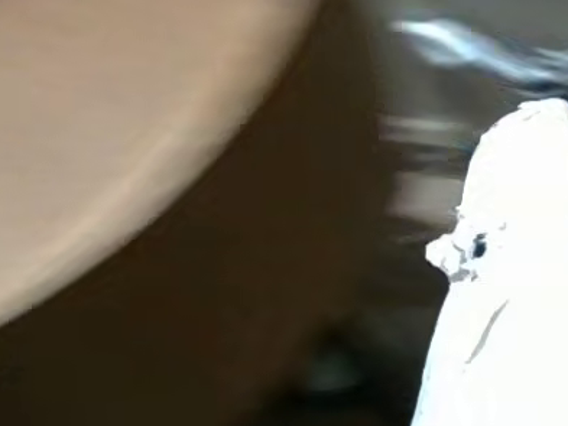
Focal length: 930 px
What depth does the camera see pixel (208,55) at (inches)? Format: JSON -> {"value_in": 14}
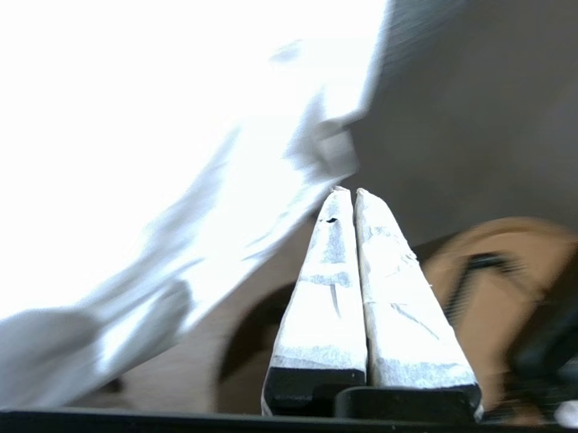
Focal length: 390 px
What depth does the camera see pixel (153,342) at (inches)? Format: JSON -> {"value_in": 11}
